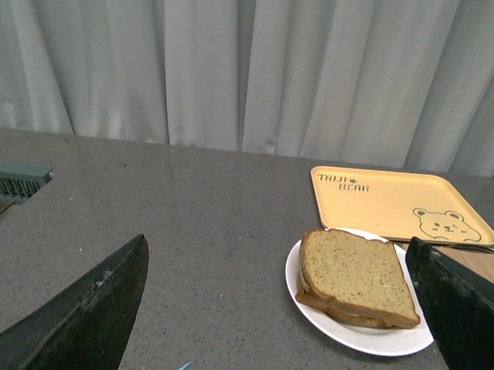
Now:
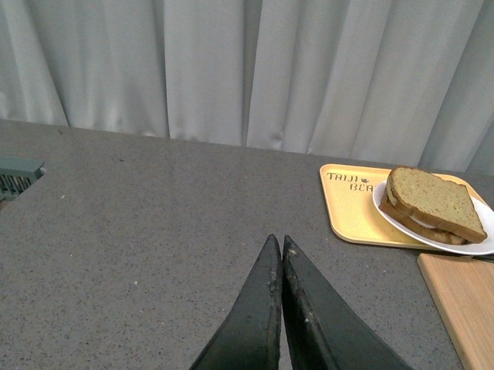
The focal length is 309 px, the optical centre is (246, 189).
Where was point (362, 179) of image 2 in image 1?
[350, 180]
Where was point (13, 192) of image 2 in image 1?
[22, 196]
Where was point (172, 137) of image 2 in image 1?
[172, 143]
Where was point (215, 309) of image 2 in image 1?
[214, 295]
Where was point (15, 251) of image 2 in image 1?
[29, 247]
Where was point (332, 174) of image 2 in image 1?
[322, 175]
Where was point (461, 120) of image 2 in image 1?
[441, 124]
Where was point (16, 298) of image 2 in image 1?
[33, 287]
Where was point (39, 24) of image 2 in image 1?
[49, 40]
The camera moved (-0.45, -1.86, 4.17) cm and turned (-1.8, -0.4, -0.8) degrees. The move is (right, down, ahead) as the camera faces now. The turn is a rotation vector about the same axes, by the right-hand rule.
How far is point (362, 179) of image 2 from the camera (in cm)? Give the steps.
Same point in image 1: (350, 180)
Lens distortion: small
Corrected for the turn = (350, 180) rotated by (1.8, 0.4, 0.8) degrees = (353, 172)
Parallax in x = 353 - 362 = -9 px, too small to triangulate
Estimated depth ~ 64.4 cm
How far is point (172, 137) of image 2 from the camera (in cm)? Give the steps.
Same point in image 1: (172, 143)
Lens distortion: small
Corrected for the turn = (172, 143) rotated by (1.8, 0.4, 0.8) degrees = (175, 132)
Parallax in y = 132 - 137 = -5 px, too small to triangulate
Estimated depth ~ 73.8 cm
